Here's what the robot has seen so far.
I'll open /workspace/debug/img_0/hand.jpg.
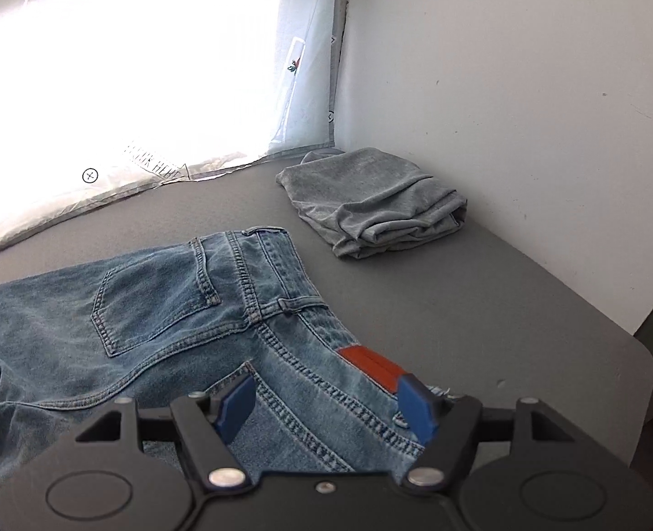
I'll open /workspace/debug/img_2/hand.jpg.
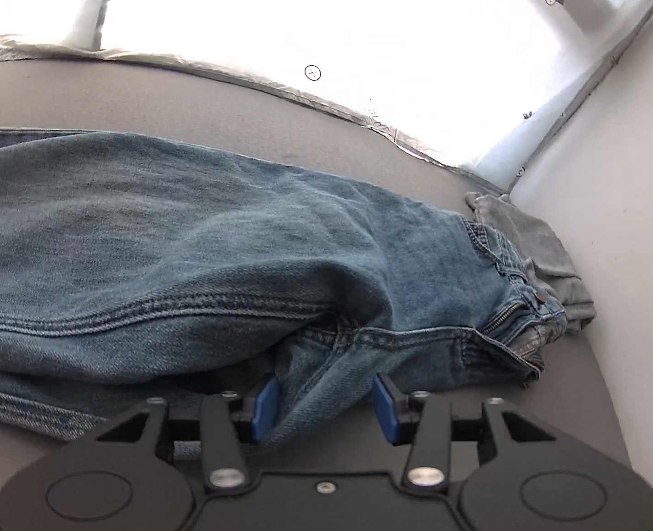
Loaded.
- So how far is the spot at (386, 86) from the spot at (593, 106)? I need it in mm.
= 470
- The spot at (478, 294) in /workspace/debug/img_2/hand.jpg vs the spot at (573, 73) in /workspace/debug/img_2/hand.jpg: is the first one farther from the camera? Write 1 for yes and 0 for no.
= 0
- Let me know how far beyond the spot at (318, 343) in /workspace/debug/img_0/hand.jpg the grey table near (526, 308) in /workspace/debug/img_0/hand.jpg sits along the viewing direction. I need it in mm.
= 100
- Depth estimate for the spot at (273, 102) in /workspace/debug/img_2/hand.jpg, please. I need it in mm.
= 469
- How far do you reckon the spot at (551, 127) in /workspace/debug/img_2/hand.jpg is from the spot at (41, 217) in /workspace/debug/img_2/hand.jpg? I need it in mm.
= 838
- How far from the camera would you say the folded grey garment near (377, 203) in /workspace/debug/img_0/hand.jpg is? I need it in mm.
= 467
